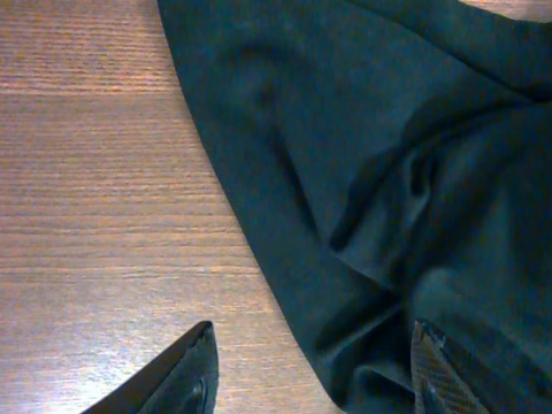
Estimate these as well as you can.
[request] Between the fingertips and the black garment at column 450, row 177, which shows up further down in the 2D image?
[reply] the fingertips
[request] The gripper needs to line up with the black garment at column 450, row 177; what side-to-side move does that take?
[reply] right by 3.1 inches
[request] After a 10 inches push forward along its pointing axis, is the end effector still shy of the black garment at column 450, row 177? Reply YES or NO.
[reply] NO
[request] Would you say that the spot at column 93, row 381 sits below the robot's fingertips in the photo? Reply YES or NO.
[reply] YES
